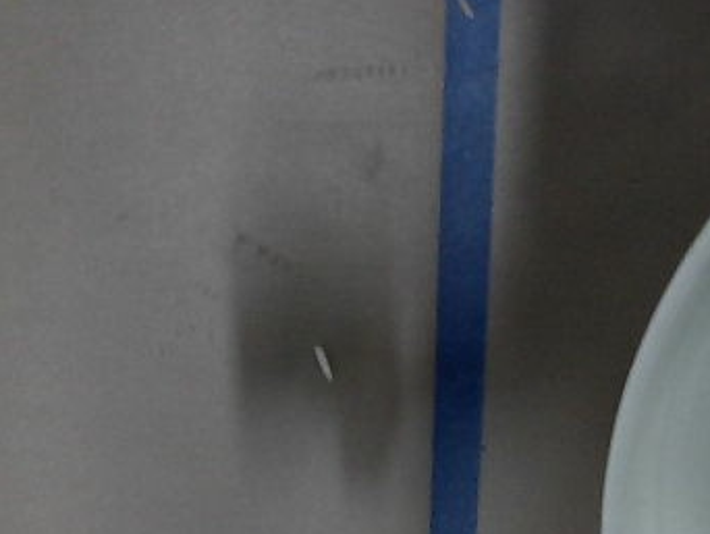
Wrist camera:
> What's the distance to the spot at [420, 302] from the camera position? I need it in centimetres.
19.1 cm.
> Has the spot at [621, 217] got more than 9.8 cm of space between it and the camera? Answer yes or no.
Yes.
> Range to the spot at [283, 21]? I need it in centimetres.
18.0 cm.
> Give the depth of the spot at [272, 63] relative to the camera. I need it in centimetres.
18.2 cm.
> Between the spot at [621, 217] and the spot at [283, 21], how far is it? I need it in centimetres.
7.2 cm.
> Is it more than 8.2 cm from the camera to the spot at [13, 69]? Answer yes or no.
Yes.
